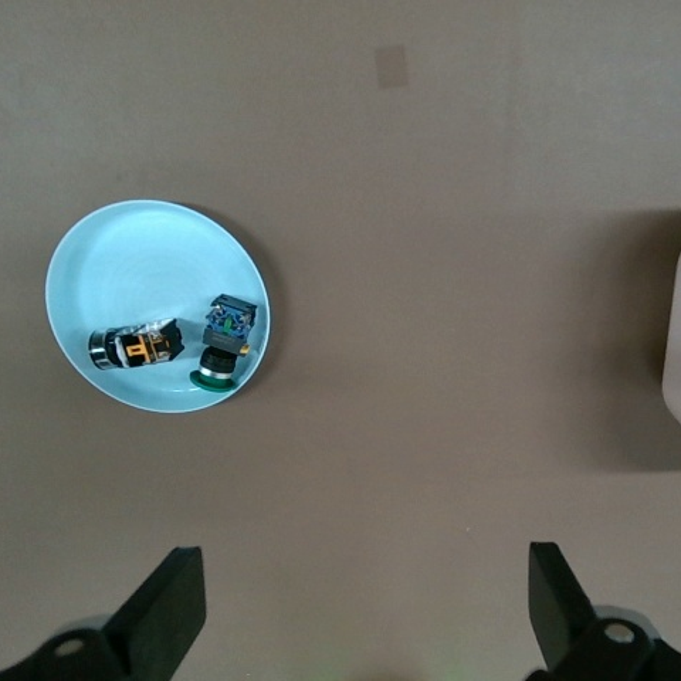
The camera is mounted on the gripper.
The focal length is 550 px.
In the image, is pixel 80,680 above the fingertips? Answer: No.
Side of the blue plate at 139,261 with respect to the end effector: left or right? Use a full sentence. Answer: To center on the blue plate at 139,261, the arm must translate left.
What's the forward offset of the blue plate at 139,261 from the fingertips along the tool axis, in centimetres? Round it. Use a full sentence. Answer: In the pointing direction, the distance still to close between the jaws and the blue plate at 139,261 is 31 centimetres.
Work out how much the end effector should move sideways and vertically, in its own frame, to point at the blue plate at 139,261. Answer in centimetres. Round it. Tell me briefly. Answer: Shift 21 centimetres left and 11 centimetres up.
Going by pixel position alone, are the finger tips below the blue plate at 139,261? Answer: Yes.
